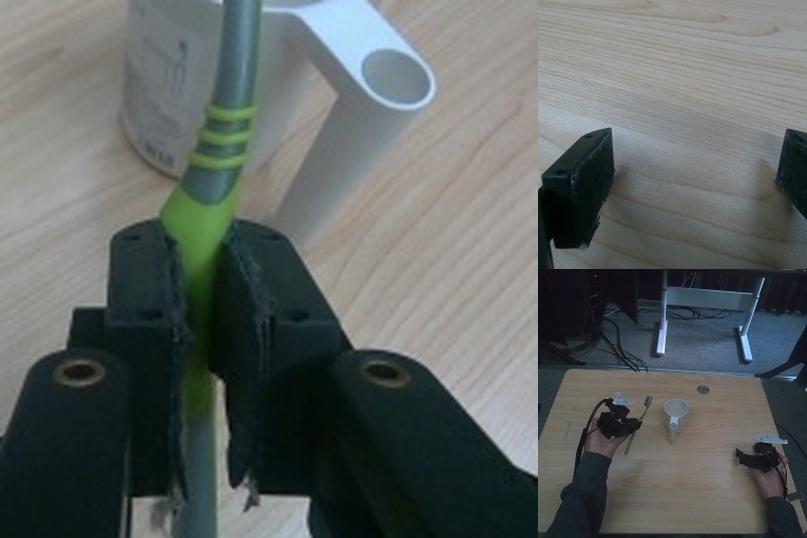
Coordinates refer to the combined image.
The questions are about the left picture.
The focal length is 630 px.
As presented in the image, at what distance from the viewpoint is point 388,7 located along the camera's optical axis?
34.6cm

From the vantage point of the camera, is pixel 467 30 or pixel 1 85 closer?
pixel 1 85

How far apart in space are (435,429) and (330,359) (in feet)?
0.058

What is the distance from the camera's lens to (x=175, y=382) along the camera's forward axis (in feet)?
0.267

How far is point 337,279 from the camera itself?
26.5 centimetres

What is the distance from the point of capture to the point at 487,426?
10.07 inches

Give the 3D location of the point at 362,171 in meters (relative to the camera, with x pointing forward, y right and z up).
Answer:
(0.213, 0.029, 0.031)

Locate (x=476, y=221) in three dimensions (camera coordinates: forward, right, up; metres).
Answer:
(0.298, 0.087, 0.021)

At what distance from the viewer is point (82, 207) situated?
246 millimetres

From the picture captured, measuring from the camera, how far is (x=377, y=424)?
0.224 feet

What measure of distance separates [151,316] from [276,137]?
0.183m

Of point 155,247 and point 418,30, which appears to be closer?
point 155,247

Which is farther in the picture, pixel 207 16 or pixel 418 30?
pixel 418 30

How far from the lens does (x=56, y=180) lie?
0.814 ft

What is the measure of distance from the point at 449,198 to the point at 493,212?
2.0 cm

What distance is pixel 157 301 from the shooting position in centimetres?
8.3

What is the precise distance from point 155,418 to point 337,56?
0.132 m
